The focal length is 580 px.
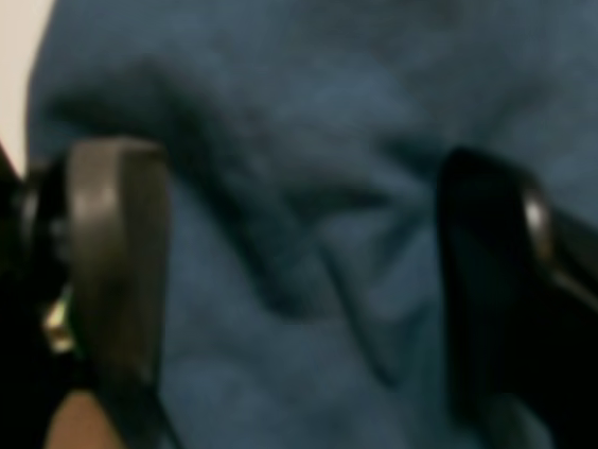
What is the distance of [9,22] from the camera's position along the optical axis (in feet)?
0.482

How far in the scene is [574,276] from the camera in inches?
2.94

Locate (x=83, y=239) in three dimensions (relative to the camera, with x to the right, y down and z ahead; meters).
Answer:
(-0.029, 0.002, 0.079)

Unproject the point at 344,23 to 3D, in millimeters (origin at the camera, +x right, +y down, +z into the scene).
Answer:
(10, -46, 134)

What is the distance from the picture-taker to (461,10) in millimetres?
137

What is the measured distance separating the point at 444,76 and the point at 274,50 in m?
0.040

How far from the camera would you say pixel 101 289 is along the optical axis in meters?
0.081

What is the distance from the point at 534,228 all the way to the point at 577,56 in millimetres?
77

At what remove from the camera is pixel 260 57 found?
13.3 cm

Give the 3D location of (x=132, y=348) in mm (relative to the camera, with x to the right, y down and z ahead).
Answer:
(-25, 18, 86)

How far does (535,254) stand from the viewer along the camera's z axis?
7.8 centimetres

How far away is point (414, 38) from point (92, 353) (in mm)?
99

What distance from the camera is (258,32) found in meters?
0.134

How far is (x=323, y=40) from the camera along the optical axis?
0.440 ft

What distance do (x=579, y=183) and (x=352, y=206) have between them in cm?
5.7

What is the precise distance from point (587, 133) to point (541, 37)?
2.5 centimetres

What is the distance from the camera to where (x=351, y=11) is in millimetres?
135
